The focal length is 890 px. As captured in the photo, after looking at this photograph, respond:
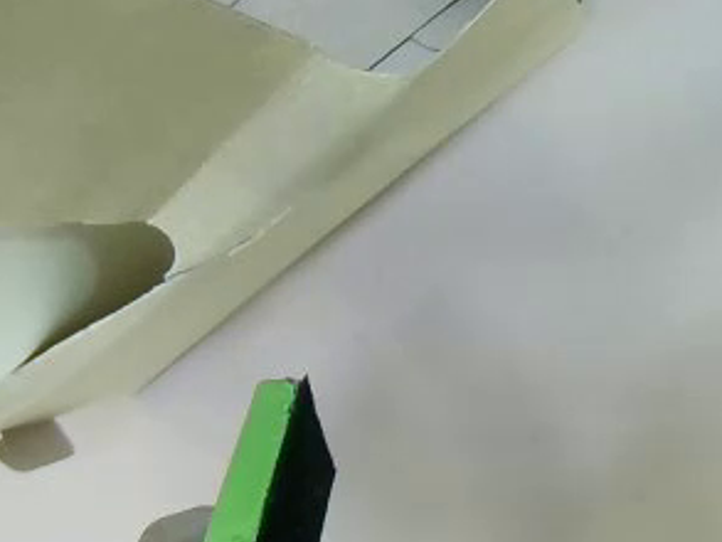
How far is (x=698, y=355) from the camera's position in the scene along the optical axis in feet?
0.739

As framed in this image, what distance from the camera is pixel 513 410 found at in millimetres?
242

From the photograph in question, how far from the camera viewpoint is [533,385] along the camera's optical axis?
0.240m

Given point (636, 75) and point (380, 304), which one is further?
point (380, 304)

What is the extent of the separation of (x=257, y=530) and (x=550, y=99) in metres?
0.163

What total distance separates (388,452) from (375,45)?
11.6cm

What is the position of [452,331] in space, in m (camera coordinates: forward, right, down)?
(0.246, 0.025, 0.017)

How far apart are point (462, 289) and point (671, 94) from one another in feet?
0.255

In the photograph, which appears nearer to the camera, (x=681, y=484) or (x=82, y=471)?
(x=681, y=484)

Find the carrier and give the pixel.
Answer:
(62, 102)

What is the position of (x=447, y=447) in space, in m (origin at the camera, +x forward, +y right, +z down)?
(0.249, 0.023, 0.050)

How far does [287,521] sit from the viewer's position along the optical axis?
0.116 m

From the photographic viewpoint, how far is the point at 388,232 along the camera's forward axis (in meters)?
0.250

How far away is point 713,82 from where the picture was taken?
0.219m

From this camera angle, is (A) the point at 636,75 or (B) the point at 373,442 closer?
(A) the point at 636,75

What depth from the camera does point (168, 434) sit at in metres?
0.278

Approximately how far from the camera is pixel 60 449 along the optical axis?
0.959ft
